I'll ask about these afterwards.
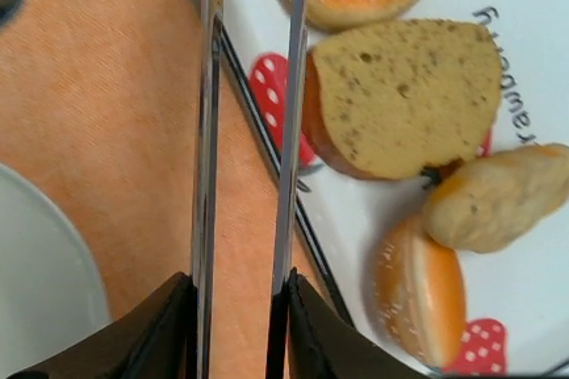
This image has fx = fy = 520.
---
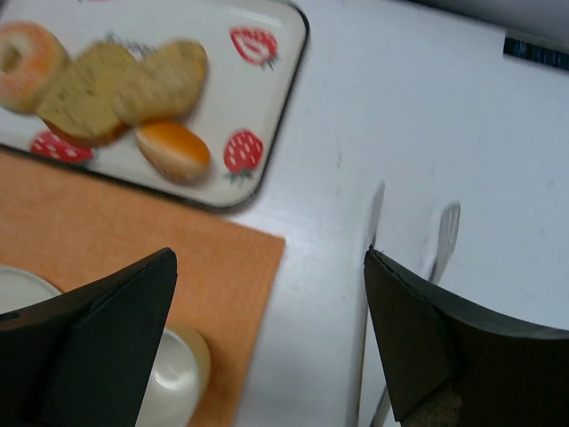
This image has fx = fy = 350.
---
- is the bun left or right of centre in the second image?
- Left.
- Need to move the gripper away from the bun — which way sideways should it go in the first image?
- Left.
